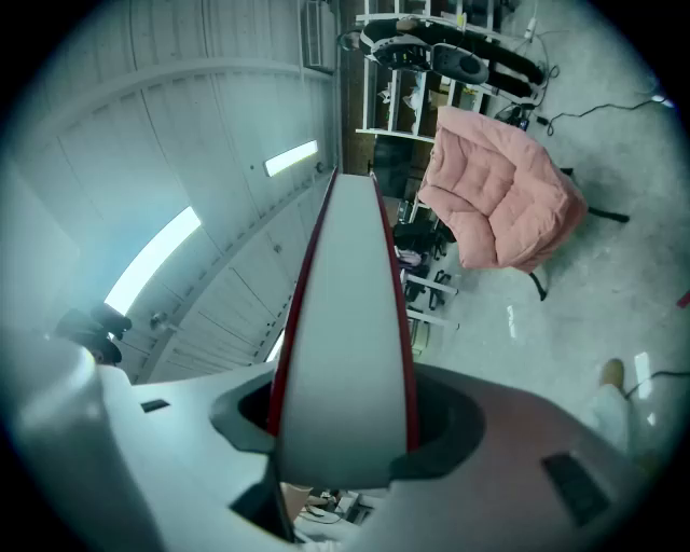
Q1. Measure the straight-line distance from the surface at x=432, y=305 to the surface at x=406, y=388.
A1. About 290.6cm apart.

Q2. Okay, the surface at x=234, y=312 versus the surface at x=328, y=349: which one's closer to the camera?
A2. The surface at x=328, y=349.

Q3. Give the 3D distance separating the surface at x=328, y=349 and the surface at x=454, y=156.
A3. My estimate is 114.9cm.

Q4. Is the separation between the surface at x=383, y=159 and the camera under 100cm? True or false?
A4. false

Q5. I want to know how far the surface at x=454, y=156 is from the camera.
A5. 70.9cm.

